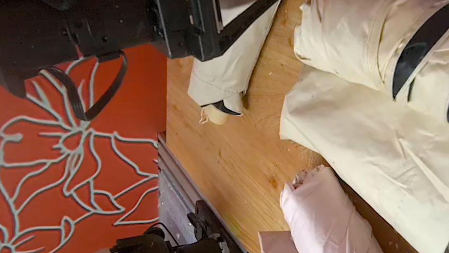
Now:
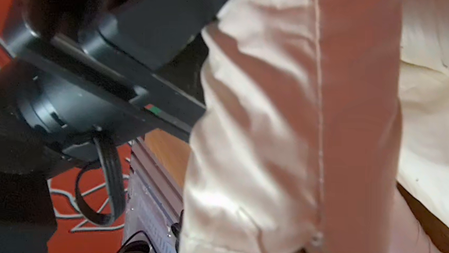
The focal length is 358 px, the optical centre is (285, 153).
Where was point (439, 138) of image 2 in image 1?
[344, 128]
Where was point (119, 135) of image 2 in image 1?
moved
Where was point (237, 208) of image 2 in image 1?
moved
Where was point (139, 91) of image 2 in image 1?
moved
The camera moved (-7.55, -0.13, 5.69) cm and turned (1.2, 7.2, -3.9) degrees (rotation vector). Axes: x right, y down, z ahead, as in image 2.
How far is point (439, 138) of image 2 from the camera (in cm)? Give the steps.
In image 1: (344, 128)
Lens distortion: small
With the camera's turn undone = (344, 128) rotated by (-1.2, -7.2, 3.9) degrees = (300, 138)
Disparity in x = 300 − 439 = -139 px
Pixels from centre = 300 − 285 = 15 px
Depth = (focal length × move right − pixels from centre × move ahead) / disparity = (358 × (-7.55) − 15 × 5.69) / (-139) = (-2702.9 − 85.35) / (-139) = -2788.25 / (-139) = 20.1 cm
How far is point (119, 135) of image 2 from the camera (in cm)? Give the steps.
In image 1: it moved, so can't triangulate
Depth ≈ 16.0 cm
